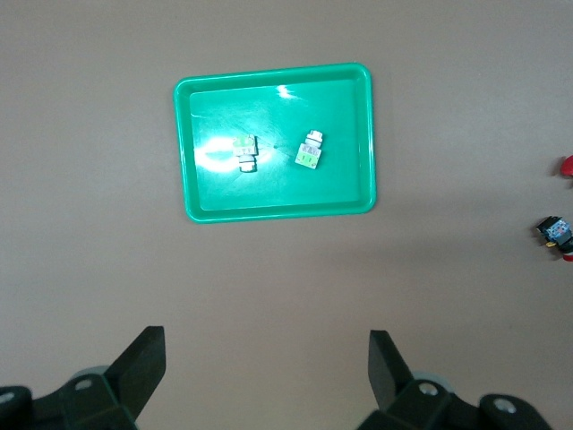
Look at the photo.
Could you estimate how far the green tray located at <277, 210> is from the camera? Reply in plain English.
About 62.8 cm from the camera.
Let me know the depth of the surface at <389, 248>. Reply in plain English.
63.8 cm, roughly.
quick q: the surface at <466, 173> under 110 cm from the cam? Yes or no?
Yes
